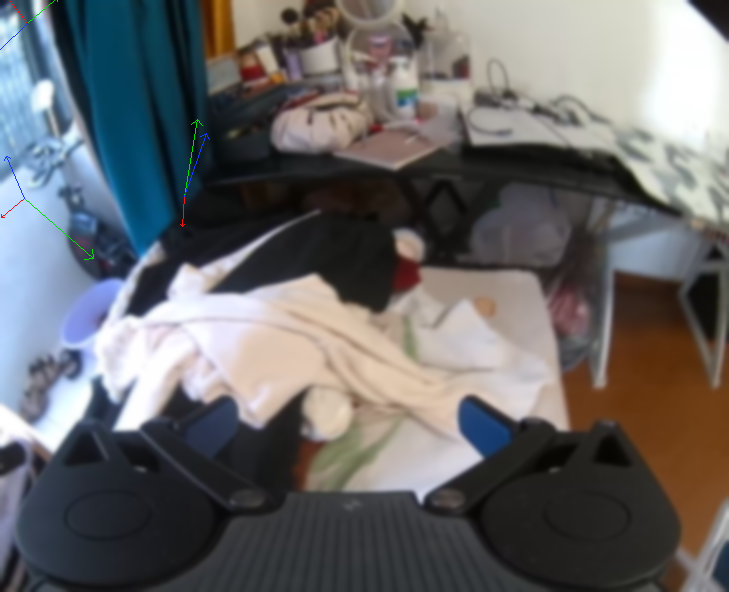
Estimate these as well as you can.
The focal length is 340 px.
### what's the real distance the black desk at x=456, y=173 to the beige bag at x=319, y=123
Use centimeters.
30.2

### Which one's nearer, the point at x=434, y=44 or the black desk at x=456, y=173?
black desk at x=456, y=173

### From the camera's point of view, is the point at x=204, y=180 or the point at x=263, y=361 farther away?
point at x=204, y=180

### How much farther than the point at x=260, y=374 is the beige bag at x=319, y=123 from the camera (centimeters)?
24.6

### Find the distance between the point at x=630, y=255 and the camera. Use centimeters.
108.7

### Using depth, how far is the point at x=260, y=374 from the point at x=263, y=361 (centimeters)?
1.6

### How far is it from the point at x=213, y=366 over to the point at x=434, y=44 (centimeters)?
95.2

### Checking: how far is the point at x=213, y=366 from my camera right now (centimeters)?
39.5

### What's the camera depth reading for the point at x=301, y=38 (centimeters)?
70.4

